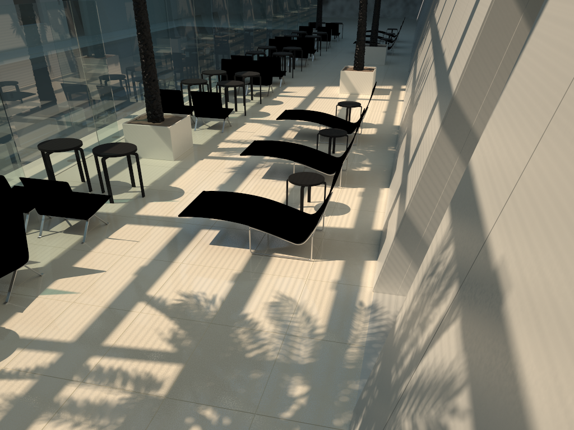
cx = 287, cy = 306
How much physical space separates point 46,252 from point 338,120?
7.19 meters

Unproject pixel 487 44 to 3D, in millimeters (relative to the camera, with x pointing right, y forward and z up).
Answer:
(1705, 4147, 2220)

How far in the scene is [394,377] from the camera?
2936 millimetres

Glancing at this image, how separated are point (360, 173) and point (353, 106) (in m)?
3.19

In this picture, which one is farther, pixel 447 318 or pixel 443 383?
pixel 447 318

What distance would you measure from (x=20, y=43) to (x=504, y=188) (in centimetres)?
843

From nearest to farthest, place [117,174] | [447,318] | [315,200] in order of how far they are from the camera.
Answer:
1. [447,318]
2. [315,200]
3. [117,174]

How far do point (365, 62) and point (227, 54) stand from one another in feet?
21.3

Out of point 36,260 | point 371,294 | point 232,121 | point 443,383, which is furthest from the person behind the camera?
point 232,121

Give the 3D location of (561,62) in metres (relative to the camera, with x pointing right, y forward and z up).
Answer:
(1.02, 1.82, 0.90)

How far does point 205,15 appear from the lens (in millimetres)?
13445

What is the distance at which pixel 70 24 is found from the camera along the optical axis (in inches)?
343

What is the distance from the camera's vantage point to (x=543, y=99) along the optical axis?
1888 millimetres

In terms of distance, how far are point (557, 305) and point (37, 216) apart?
7.74 m

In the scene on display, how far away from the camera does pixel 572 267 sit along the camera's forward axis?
1.24 m

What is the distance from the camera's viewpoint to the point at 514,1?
3.95m

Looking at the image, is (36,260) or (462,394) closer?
(462,394)

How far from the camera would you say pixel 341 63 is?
20070 mm

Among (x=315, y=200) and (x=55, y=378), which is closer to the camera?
(x=55, y=378)

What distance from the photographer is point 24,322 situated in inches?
205

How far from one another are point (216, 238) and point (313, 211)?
1.70m

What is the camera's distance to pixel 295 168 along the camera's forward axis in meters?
9.35

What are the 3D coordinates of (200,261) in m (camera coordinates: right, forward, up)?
(-1.11, 6.32, 0.58)
